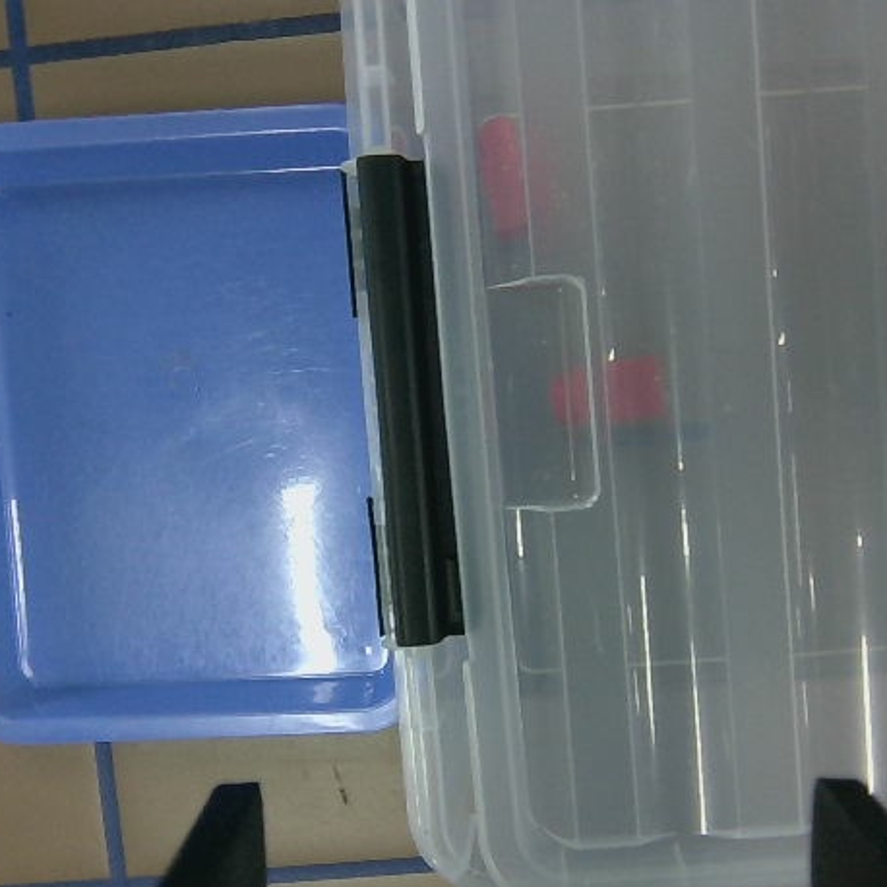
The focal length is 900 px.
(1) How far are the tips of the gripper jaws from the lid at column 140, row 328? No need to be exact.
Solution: 42 centimeters.
